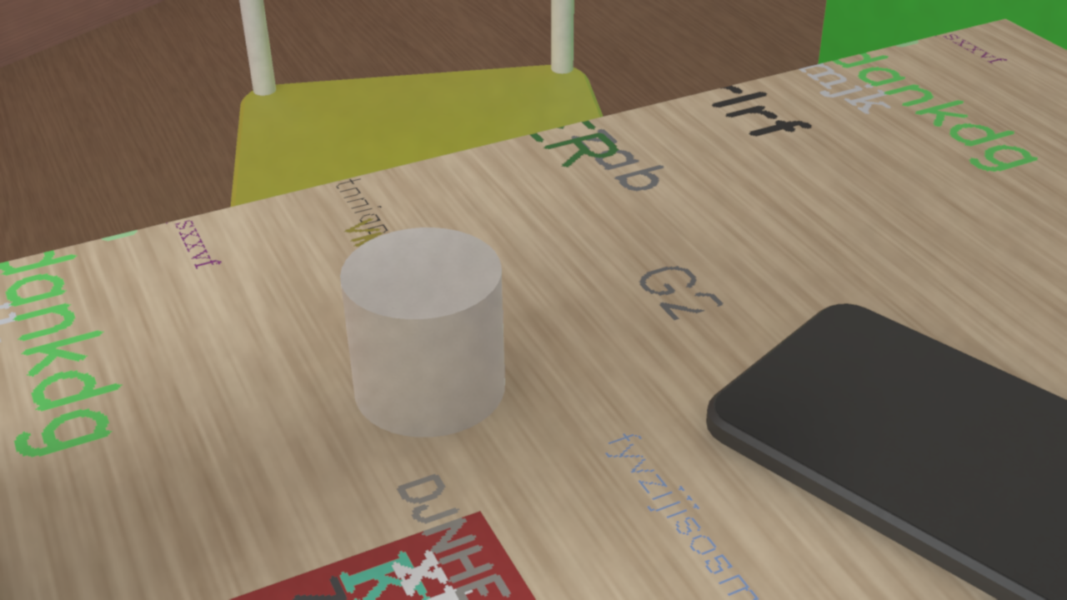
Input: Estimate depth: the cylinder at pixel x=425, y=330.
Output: 13.2 inches
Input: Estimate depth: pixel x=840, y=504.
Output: 13.0 inches
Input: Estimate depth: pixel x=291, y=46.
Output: 109.6 inches
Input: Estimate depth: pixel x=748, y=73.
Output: 104.4 inches
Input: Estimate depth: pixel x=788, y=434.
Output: 13.6 inches
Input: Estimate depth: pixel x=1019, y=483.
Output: 12.9 inches
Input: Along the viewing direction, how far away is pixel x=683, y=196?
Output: 18.1 inches
